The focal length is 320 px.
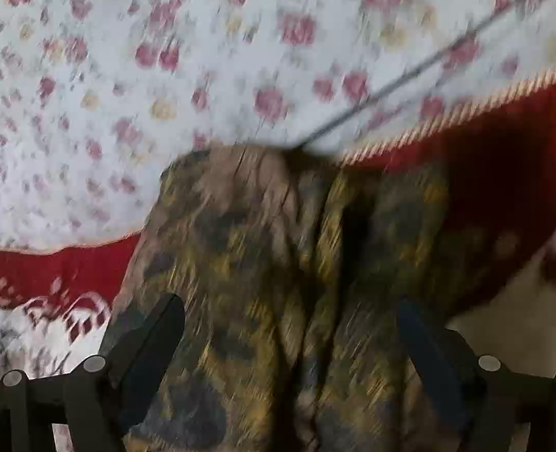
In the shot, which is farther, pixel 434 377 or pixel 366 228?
pixel 366 228

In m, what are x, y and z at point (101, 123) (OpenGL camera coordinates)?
(-0.188, 0.107, -0.288)

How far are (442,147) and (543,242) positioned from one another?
99 millimetres

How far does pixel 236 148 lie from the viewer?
24.3 centimetres

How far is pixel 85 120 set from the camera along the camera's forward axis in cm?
29.2

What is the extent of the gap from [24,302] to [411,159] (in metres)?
0.721

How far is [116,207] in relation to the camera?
1.182 ft

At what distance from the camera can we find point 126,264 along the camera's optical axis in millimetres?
368

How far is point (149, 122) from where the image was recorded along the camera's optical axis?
27.0 cm

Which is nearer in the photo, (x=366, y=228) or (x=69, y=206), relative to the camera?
(x=366, y=228)

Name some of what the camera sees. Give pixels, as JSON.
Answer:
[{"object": "thin dark cable", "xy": [464, 39]}]

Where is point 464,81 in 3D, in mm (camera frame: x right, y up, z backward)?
(130, 100, -178)

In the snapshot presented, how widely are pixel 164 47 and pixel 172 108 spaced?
56 mm

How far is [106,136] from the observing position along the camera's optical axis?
29.6cm

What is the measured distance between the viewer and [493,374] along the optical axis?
2.51 inches

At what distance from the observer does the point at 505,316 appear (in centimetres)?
13.3

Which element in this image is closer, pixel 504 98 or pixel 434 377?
pixel 434 377

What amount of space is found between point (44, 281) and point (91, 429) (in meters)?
0.618
